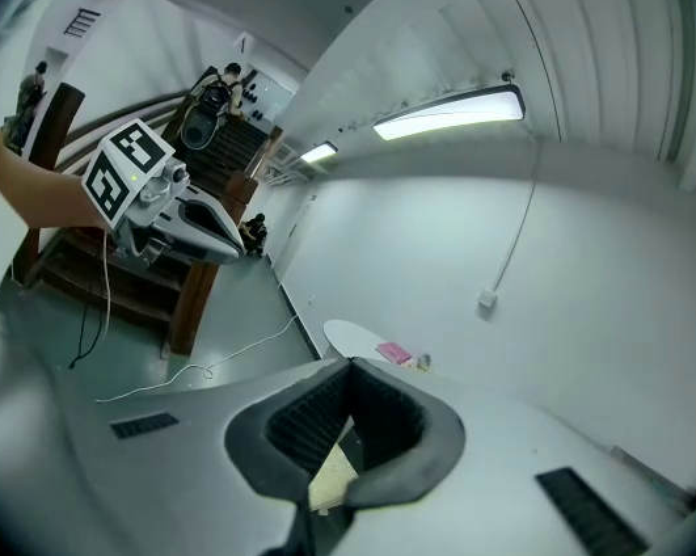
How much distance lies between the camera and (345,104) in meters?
1.62

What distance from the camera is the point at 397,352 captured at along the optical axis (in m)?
1.17

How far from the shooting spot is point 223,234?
23.9 centimetres

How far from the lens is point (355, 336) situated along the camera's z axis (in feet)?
3.93

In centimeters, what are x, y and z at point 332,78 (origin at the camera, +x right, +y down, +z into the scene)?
(-17.3, -181.8, 129.8)

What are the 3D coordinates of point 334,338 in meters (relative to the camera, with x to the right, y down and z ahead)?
(-0.072, 0.332, 1.064)

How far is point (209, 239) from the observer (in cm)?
20.6

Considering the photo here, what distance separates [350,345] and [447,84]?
1906 millimetres

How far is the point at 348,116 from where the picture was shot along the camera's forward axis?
181.4 centimetres

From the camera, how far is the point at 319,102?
1725 millimetres

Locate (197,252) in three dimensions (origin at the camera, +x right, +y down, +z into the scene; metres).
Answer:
(-0.173, -0.026, 0.197)

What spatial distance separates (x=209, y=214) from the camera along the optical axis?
23.2cm

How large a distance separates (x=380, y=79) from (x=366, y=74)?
12.9 cm

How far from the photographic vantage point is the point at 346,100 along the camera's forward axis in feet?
5.11
